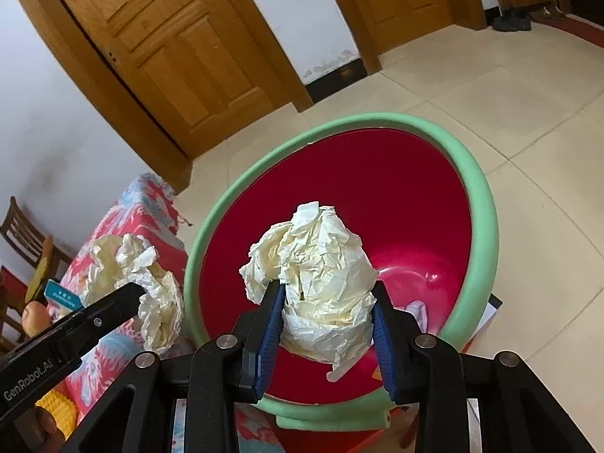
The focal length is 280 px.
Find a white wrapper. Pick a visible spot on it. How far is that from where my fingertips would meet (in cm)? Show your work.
Where the fingertips would meet: at (330, 293), depth ≈ 12.9 cm
White wrapper: at (327, 274), depth ≈ 10.1 cm
Ahead = object depth - fingertip depth = 10.1 - 12.9 = -2.8 cm
Right of the fingertips ≈ -0.1 cm
Down from the fingertips ≈ -1.5 cm
Total distance = √(ahead² + right² + down²) = √((-2.8)² + (-0.1)² + (-1.5)²) = 3.2 cm
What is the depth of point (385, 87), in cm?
128.9
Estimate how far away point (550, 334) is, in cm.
43.9
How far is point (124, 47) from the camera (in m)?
1.074
